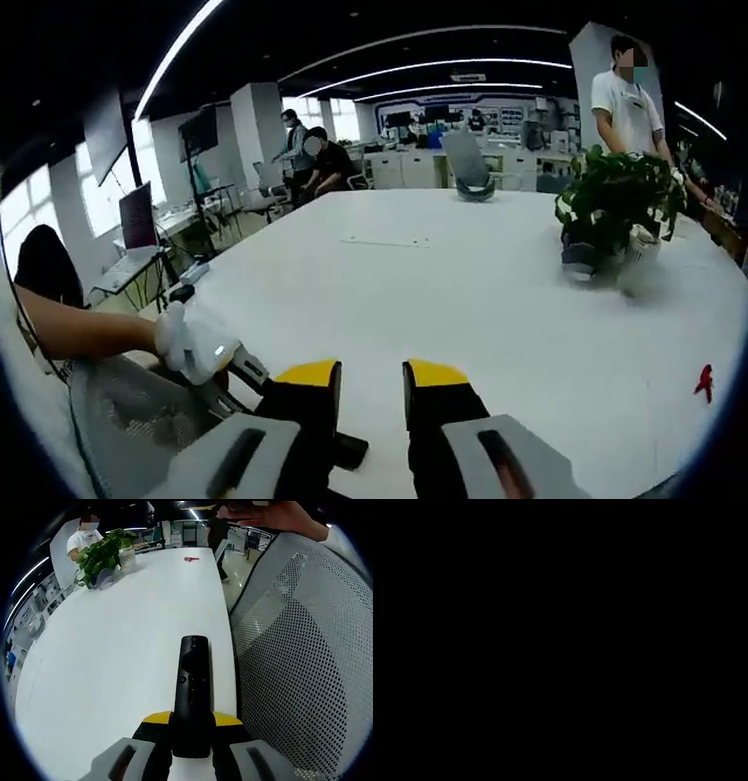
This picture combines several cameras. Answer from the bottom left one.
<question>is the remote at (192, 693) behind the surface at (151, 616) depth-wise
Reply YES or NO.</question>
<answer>NO.</answer>
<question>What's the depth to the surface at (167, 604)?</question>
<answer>From the viewpoint of this photo, the surface at (167, 604) is 9.7 inches away.</answer>
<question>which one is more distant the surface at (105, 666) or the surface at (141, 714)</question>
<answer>Of the surface at (105, 666) and the surface at (141, 714), the camera is farther from the surface at (105, 666).</answer>
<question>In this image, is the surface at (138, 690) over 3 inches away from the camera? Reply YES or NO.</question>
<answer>YES.</answer>
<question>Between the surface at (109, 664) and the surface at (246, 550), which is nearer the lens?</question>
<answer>Of the surface at (246, 550) and the surface at (109, 664), the one in front from the camera's view is the surface at (109, 664).</answer>
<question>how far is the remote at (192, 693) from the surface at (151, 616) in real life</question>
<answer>distance from the surface at (151, 616) to the remote at (192, 693) is roughly 6.7 inches</answer>
